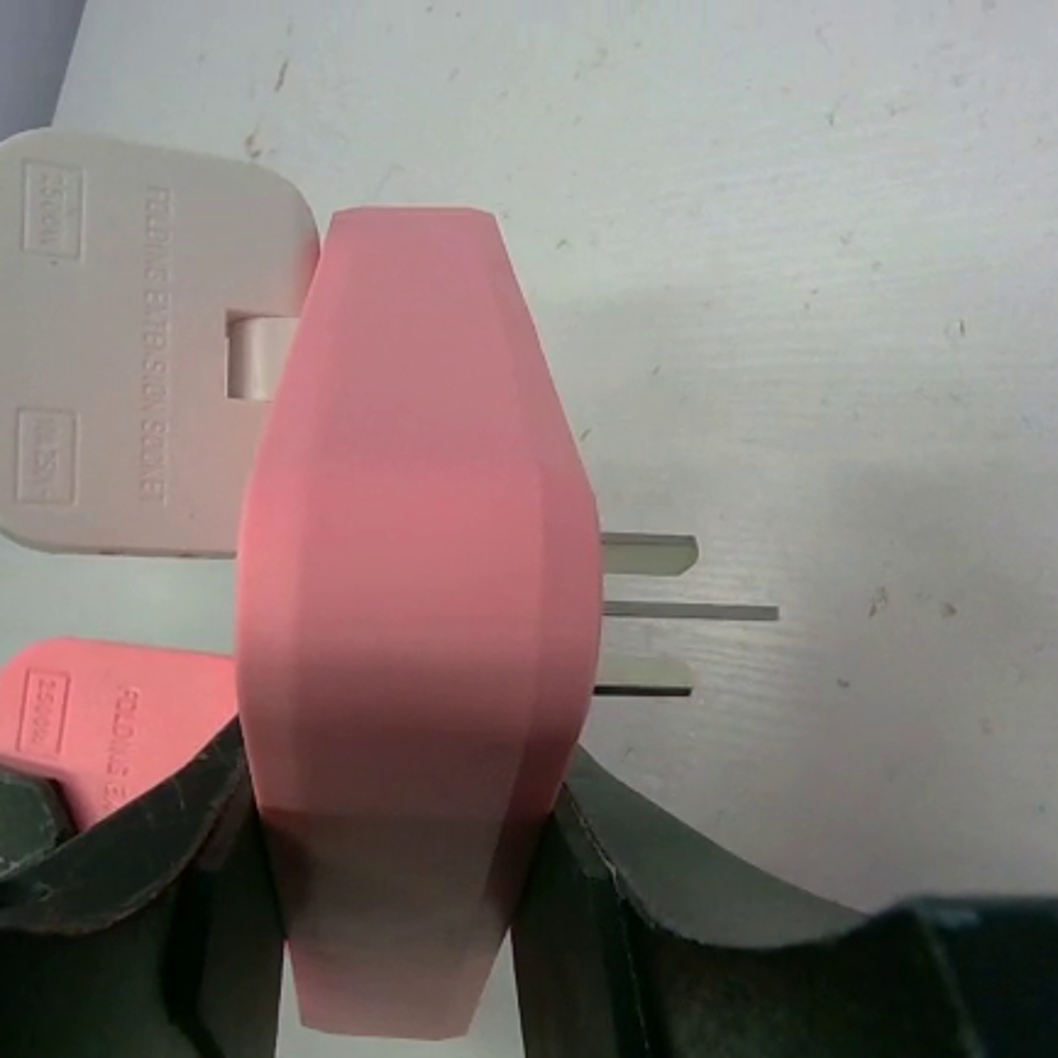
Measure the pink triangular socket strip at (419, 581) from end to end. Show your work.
Real span ≈ 12.9 cm
Edge pixels: (419, 211), (419, 1037)
Span in the image = 1037 - 211 = 826 px
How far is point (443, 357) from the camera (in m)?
0.10
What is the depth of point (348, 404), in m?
0.09
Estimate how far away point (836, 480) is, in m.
0.23
